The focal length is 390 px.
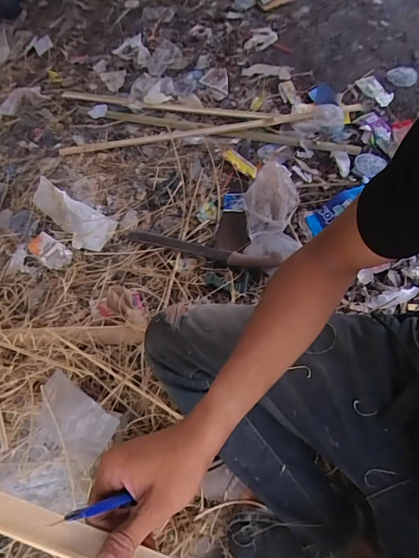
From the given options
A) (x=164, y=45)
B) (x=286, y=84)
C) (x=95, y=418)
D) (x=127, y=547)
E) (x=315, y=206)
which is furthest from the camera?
(x=164, y=45)

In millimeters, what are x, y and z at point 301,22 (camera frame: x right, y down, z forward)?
(313, -875, 1305)

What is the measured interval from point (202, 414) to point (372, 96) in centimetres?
112.4

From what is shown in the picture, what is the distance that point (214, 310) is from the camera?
62.4 centimetres

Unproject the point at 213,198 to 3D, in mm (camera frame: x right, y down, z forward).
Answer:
(12, -215, 1024)

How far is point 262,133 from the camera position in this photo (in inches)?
44.04

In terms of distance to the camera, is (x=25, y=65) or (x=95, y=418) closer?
(x=95, y=418)

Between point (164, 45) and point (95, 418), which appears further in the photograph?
point (164, 45)

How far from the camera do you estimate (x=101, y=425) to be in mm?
638

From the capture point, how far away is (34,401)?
0.704 m

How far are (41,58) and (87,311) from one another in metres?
1.111

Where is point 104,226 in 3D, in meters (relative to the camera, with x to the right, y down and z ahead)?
(-0.268, -0.135, 0.994)

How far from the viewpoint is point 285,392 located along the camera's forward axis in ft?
1.738

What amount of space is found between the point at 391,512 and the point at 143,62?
4.600 feet

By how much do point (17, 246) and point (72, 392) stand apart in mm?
517

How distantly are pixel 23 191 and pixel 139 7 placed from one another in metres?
0.912

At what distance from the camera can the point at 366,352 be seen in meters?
0.525

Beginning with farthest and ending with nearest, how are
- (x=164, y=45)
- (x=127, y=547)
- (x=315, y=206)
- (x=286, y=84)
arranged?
(x=164, y=45) > (x=286, y=84) > (x=315, y=206) > (x=127, y=547)

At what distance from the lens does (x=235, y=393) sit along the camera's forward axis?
0.379m

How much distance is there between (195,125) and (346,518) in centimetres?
104.4

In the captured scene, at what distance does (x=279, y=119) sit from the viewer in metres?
1.118

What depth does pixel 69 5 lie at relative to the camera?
4.954 ft

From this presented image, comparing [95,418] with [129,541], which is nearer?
[129,541]
